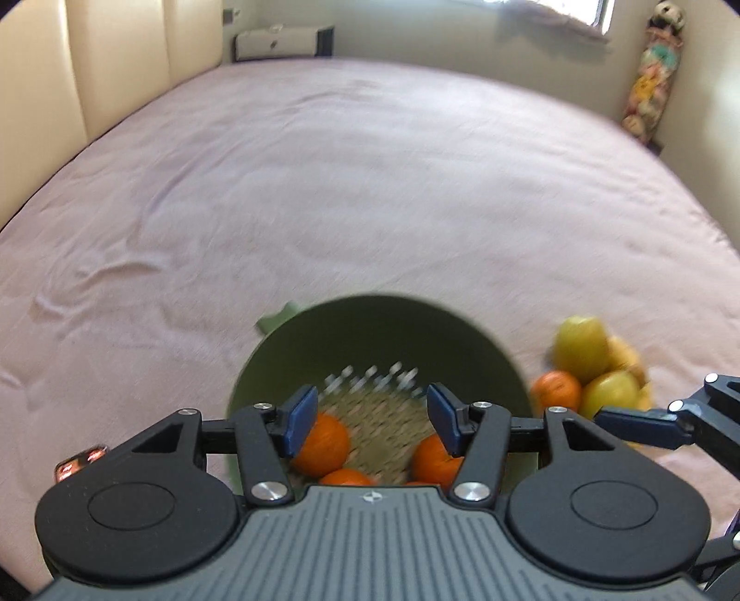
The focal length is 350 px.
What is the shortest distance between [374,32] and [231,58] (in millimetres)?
866

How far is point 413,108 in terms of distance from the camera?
780mm

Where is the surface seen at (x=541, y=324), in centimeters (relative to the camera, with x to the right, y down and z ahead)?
(18.7, 1.8, 34.9)

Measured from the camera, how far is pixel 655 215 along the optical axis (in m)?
0.58

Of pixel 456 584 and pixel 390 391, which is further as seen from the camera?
pixel 390 391

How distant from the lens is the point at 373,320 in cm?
26.3

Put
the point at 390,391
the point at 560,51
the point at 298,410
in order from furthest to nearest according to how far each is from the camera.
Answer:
the point at 560,51, the point at 390,391, the point at 298,410

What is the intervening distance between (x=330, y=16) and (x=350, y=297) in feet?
7.18

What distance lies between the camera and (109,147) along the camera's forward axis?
615mm

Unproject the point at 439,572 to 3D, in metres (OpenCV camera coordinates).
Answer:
(0.011, 0.041, 0.042)

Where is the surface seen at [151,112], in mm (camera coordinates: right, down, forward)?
(-684, -609, 775)

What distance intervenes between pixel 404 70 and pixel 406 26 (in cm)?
87.2

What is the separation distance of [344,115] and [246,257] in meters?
0.52

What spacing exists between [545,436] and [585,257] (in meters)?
0.46

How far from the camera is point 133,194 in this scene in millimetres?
465

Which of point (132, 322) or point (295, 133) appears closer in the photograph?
point (132, 322)

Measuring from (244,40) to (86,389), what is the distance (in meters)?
1.93

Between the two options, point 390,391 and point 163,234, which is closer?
point 390,391

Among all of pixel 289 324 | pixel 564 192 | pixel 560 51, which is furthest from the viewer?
pixel 560 51

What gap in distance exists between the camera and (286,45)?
4.533ft

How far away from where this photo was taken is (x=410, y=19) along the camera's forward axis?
1.51 metres

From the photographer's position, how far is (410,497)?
62mm

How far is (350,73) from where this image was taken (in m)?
1.04
